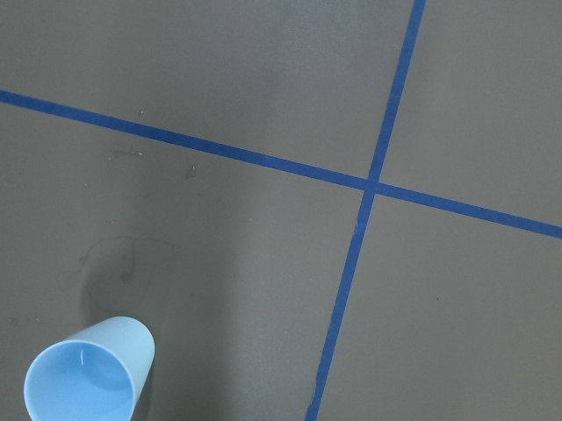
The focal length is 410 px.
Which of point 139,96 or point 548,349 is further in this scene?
point 548,349

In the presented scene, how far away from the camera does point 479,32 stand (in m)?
0.34

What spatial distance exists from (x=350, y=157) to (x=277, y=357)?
0.19 meters

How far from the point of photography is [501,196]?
13.89 inches

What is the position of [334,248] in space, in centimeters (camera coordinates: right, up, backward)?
(4.6, -3.5, -35.4)

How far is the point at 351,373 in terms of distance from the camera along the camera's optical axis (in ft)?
1.19

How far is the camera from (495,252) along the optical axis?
357 mm

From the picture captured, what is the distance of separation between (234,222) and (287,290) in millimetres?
76

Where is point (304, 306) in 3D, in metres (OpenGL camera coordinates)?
(0.020, -0.086, -0.357)

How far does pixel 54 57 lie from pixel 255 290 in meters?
0.26

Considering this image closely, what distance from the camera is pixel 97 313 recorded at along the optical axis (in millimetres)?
355

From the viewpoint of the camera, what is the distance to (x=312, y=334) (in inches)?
14.13

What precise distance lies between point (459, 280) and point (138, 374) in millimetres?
275

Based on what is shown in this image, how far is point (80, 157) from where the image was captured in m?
0.34

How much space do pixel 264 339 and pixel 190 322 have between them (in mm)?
67

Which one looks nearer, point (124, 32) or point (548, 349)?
point (124, 32)

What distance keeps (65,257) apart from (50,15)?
8.05 inches

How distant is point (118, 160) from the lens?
345 mm

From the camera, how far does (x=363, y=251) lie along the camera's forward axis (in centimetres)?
35.5

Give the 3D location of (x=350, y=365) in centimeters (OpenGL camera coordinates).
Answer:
(6.2, -14.0, -36.2)
